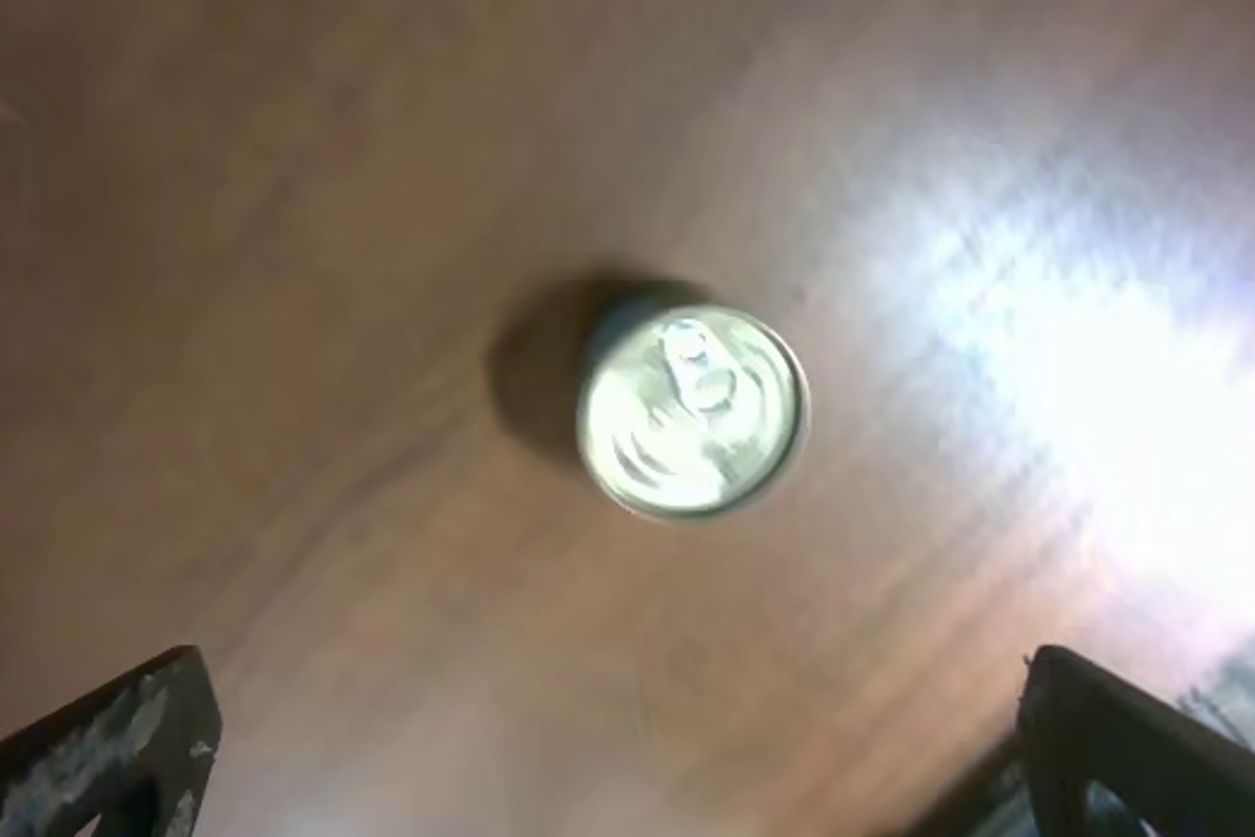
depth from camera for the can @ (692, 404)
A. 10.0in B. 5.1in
A

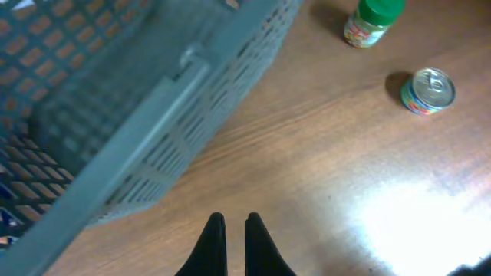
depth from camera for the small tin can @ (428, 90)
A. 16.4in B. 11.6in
A

